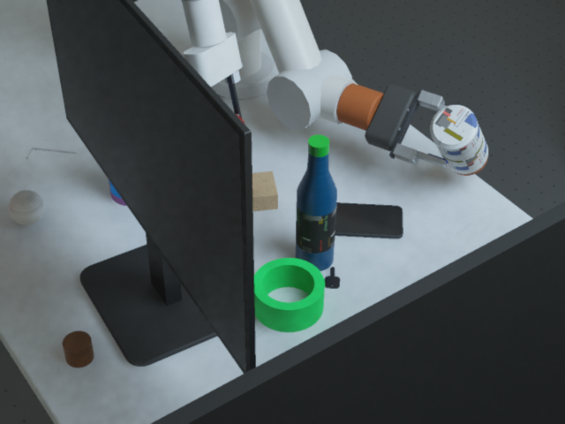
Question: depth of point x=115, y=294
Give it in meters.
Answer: Measured from the camera, point x=115, y=294 is 1.49 m away.

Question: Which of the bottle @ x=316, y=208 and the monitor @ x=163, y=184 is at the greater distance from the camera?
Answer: Between the bottle @ x=316, y=208 and the monitor @ x=163, y=184, the more distant from the lens is the bottle.

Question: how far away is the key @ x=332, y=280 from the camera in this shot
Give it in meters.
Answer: The key @ x=332, y=280 appears at a camera distance of 1.53 m.

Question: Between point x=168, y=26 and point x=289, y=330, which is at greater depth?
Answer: Depth comparison of point x=168, y=26 and point x=289, y=330: the farther is point x=168, y=26.

